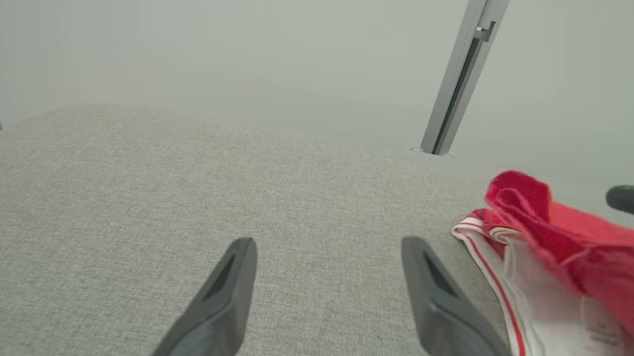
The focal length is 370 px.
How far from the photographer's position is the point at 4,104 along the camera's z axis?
33.38 inches

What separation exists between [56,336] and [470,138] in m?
0.78

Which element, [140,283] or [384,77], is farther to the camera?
[384,77]

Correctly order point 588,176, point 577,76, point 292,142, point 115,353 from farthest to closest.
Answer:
point 588,176 > point 577,76 > point 292,142 > point 115,353

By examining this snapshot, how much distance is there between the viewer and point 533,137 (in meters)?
0.76

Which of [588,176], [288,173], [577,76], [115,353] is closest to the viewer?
[115,353]

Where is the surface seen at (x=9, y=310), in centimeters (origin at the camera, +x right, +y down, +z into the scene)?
(-15.9, 6.8, 18.6)

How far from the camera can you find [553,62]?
0.69m

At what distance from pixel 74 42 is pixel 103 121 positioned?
0.47 metres

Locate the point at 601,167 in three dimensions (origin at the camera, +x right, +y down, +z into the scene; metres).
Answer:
(0.628, -0.025, 0.767)

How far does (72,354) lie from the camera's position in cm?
16.9

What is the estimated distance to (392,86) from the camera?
2.461 ft

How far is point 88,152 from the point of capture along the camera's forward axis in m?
0.34

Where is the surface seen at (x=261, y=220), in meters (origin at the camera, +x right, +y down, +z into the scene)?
(-0.040, 0.032, 0.270)

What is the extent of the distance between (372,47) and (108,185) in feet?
1.86

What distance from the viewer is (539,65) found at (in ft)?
2.29

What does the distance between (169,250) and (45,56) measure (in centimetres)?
77.0

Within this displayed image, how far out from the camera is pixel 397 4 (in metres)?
0.68

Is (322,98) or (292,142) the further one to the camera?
(322,98)

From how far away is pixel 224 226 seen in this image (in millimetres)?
258

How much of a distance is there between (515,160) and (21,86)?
107.8 cm

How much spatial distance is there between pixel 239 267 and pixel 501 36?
2.478ft

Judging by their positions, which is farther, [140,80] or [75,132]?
[140,80]
